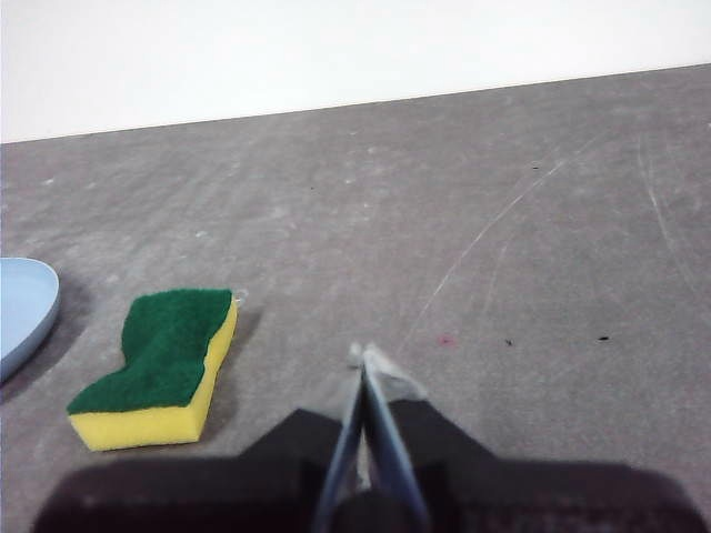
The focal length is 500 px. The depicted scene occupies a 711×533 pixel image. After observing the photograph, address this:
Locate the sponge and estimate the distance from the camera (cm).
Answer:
(161, 366), 26.8 cm

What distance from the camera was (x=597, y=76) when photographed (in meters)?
0.702

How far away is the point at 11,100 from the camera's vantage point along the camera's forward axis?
0.799 m

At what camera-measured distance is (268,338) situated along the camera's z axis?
33.0 cm

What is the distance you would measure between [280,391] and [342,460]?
0.204 metres

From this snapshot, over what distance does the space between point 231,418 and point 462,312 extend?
0.508ft

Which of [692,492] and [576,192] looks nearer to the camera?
[692,492]

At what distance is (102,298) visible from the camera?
0.399 metres

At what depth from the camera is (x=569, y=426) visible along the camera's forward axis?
245mm

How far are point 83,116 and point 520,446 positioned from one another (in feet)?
2.739

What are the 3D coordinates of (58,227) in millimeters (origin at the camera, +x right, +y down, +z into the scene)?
(-318, -40, 523)

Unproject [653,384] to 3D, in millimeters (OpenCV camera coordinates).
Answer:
(148, 62, 258)

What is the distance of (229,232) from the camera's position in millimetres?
462

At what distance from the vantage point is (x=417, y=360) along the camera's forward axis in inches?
11.63

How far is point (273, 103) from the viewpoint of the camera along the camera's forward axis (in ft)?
2.513

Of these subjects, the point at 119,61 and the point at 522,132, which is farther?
the point at 119,61

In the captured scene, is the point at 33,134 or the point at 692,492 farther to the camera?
the point at 33,134

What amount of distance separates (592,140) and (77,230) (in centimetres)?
53.4
